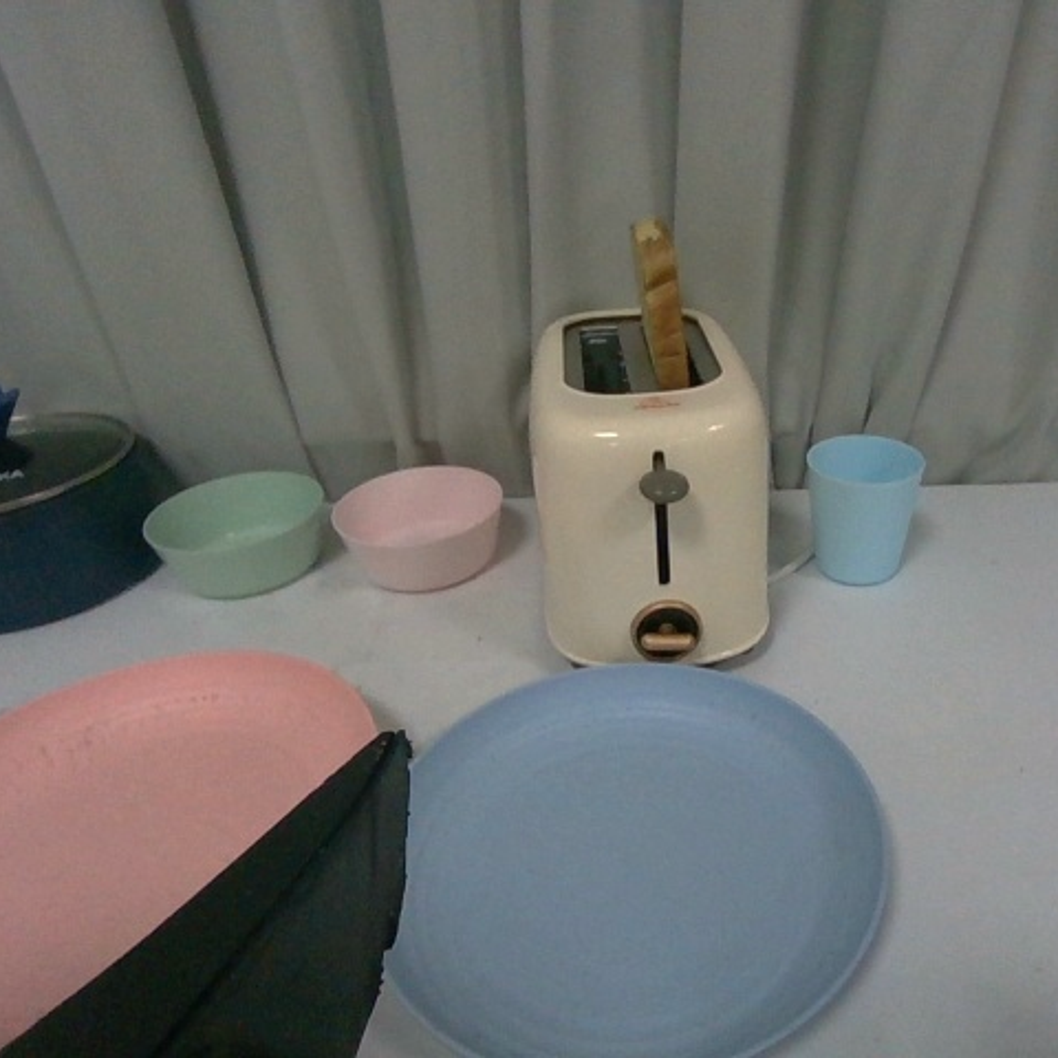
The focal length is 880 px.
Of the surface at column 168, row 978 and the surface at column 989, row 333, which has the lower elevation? The surface at column 989, row 333.
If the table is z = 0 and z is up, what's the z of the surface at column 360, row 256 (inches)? ~8.3 inches.
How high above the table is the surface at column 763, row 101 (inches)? ~11.7 inches.
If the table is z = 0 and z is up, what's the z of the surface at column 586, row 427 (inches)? ~6.3 inches.
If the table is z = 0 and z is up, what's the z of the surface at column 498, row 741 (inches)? ~0.6 inches.
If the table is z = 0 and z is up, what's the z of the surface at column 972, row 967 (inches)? ~0.0 inches.
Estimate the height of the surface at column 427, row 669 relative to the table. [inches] ~0.0 inches.
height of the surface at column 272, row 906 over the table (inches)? ~10.5 inches.
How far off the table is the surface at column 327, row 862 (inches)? ~10.4 inches.
